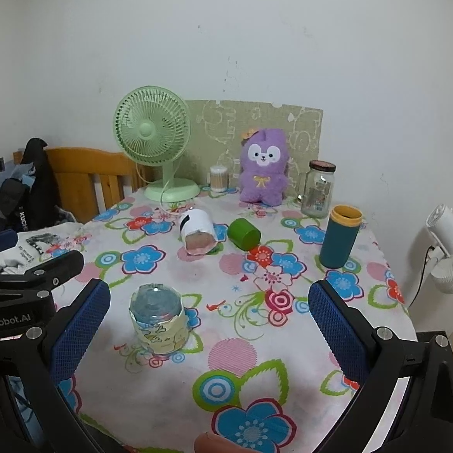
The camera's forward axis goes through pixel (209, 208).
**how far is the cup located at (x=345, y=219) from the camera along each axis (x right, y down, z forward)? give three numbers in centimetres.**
22.6, 0.9, 35.1

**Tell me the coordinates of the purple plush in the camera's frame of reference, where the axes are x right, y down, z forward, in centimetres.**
15.7, -17.5, 63.8

